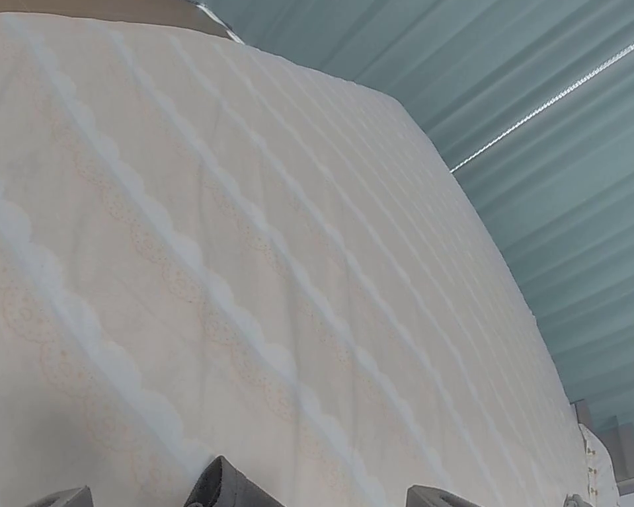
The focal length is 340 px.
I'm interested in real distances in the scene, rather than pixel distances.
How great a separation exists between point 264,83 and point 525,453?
0.68 metres

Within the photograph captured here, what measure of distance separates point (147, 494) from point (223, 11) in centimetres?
222.9

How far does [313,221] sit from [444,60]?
4.539 feet

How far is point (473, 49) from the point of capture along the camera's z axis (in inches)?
50.35

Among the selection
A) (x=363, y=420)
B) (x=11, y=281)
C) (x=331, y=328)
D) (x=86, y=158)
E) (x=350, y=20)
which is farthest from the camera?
(x=350, y=20)

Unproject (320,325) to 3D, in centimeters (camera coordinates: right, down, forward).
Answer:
(0.3, 5.1, 24.5)

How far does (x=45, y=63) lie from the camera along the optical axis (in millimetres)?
185

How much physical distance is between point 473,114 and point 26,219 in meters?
1.54

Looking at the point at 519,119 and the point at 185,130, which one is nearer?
the point at 185,130

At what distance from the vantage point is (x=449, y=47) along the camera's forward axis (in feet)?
4.31

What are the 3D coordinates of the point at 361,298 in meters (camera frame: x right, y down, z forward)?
(0.040, 0.039, 0.306)

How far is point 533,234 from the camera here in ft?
4.46

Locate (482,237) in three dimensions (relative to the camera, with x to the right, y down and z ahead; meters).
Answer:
(0.497, -0.060, 1.018)

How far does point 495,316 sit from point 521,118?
1.00 metres

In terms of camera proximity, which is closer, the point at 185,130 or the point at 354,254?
the point at 185,130

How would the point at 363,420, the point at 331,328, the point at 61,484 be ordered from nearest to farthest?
the point at 61,484
the point at 363,420
the point at 331,328

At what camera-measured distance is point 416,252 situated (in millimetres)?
475

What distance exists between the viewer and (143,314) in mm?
151

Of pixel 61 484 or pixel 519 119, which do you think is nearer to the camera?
pixel 61 484

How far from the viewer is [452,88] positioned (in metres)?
1.36

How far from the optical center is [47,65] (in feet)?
0.61

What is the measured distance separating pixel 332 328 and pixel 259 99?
28.0cm

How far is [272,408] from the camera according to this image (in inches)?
6.88
